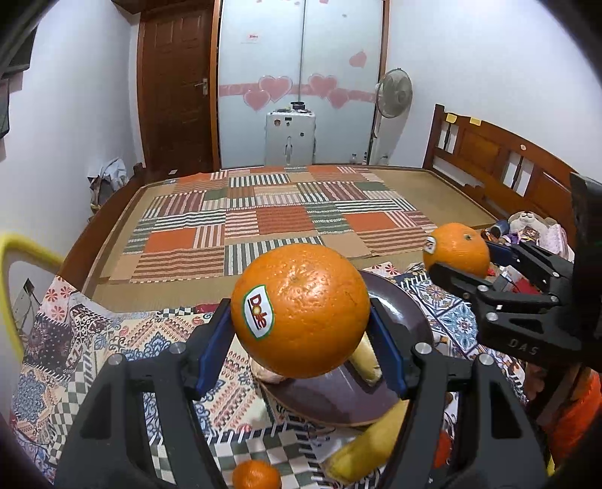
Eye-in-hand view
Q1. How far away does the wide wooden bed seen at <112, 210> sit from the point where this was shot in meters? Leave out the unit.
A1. 0.687

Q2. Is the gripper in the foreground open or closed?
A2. The foreground gripper is open, as its two jaws are spread apart.

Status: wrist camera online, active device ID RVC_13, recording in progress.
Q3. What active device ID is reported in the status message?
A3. The reported active device ID is RVC_13.

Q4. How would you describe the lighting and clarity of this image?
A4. Brightly lit and reasonably clear.

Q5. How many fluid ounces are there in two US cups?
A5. Two US cups contain 16 US fluid ounces.

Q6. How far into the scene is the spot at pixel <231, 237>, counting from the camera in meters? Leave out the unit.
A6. 0.683

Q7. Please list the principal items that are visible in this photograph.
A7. The view includes oranges, a dark round plate, a yellow fruit, patterned fabric, a bed with a wooden headboard, a fan, a wooden door and black gripper parts.

